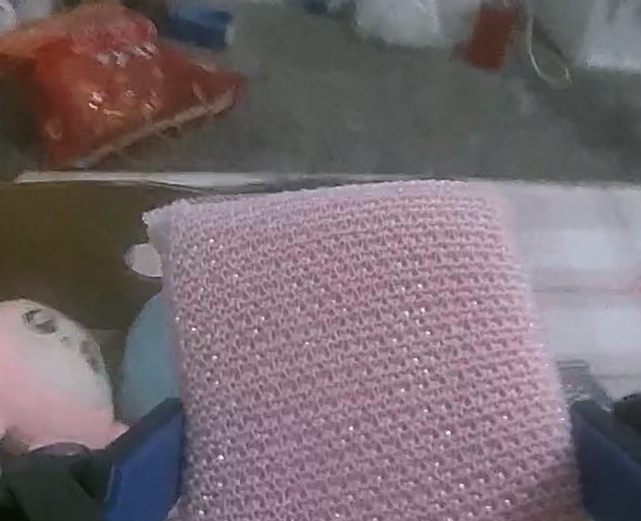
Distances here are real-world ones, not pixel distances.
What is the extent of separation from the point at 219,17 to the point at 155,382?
1303 millimetres

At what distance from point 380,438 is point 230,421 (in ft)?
0.083

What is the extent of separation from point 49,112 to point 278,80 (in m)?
0.473

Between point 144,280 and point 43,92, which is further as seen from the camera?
point 43,92

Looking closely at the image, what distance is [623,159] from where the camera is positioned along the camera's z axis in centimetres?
135.9

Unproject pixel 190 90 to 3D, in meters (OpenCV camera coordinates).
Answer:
(-0.228, -0.293, 1.273)

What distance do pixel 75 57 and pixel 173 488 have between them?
1.183 m

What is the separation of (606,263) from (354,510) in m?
0.448

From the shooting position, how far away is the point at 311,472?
119mm

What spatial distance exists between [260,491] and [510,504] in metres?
0.041

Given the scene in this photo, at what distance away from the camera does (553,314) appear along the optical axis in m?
0.483

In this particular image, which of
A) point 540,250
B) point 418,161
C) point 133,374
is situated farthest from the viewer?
point 418,161

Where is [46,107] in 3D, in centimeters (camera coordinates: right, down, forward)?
(-45.3, -24.6, 115.9)

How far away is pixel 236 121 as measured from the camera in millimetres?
1331

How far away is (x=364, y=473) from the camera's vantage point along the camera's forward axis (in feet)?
0.389

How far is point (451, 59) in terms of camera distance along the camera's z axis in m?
1.549

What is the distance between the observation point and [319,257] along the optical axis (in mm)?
137

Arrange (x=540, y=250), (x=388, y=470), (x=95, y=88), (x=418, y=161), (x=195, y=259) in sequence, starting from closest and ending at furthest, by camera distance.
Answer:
(x=388, y=470) → (x=195, y=259) → (x=540, y=250) → (x=95, y=88) → (x=418, y=161)

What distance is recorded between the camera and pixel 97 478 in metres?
0.101

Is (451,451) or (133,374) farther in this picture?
(133,374)

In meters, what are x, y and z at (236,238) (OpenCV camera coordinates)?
(-0.016, -0.004, 0.140)

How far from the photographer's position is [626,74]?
1593 mm

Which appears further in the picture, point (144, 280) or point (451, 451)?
point (144, 280)
